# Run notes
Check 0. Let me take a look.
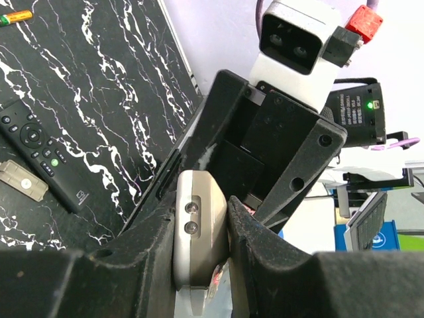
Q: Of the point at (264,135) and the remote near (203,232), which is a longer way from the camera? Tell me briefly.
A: The point at (264,135), I'd say.
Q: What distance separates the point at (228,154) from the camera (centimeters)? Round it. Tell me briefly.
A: 22 centimetres from the camera.
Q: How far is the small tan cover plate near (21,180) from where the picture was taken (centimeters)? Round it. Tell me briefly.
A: The depth is 32 centimetres.
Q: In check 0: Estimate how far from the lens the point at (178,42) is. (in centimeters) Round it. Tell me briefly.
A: Roughly 72 centimetres from the viewpoint.
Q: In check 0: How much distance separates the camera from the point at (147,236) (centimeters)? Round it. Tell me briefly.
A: 9 centimetres from the camera.
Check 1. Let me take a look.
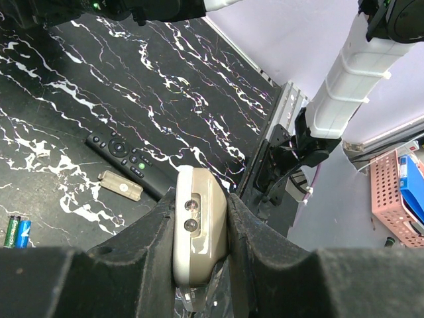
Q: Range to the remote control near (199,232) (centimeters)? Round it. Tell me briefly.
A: The camera is 11 centimetres from the remote control near (199,232).
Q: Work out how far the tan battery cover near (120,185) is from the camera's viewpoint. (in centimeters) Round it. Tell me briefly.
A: The camera is 39 centimetres from the tan battery cover near (120,185).
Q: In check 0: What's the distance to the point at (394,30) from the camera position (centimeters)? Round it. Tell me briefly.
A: I'd say 59 centimetres.
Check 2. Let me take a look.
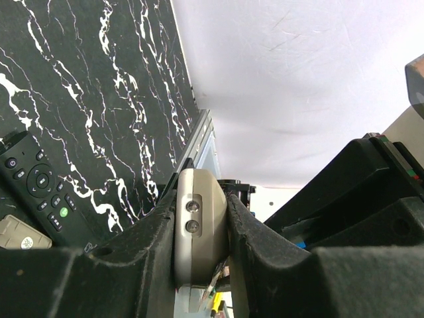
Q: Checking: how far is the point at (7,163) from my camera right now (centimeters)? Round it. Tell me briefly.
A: 21 centimetres or so.
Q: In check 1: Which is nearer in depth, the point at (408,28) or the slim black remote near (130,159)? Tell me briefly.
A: Closer: the point at (408,28)
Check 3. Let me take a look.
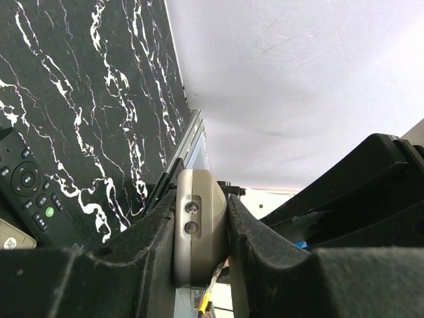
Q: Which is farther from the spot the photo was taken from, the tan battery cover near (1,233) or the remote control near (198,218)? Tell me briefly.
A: Looks like the tan battery cover.
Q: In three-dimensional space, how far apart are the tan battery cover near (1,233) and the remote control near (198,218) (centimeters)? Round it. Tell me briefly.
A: My estimate is 21 centimetres.
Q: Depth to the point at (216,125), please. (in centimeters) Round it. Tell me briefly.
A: I'd estimate 78 centimetres.
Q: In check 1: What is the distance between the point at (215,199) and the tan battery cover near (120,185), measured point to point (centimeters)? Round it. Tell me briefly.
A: It comes to 30 centimetres.
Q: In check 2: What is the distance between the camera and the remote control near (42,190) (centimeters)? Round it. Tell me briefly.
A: The camera is 24 centimetres from the remote control near (42,190).
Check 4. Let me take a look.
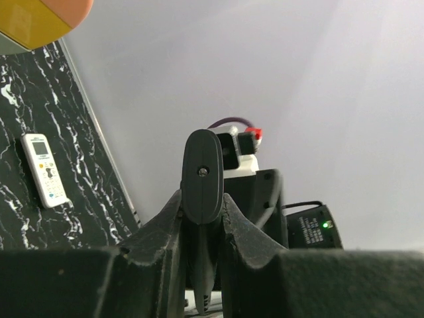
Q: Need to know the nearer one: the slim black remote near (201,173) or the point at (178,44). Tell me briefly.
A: That's the slim black remote near (201,173).
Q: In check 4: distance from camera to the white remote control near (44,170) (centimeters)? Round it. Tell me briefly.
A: It's roughly 49 centimetres from the lens.
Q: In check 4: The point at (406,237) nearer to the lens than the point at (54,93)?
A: No
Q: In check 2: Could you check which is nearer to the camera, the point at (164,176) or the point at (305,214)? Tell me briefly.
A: The point at (305,214) is closer to the camera.
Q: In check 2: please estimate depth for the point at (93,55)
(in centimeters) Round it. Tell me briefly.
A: Its depth is about 33 centimetres.
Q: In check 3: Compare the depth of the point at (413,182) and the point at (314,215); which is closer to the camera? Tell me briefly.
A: The point at (413,182) is closer to the camera.
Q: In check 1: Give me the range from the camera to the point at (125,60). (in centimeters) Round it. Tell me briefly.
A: About 48 centimetres from the camera.
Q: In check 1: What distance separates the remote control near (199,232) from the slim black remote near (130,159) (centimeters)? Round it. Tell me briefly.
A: roughly 31 centimetres
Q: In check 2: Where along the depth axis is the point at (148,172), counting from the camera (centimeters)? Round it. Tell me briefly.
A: Maybe 46 centimetres.
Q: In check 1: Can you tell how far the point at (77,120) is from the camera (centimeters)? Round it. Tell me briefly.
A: Roughly 39 centimetres from the viewpoint.
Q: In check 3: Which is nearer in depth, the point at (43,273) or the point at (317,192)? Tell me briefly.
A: That's the point at (43,273).
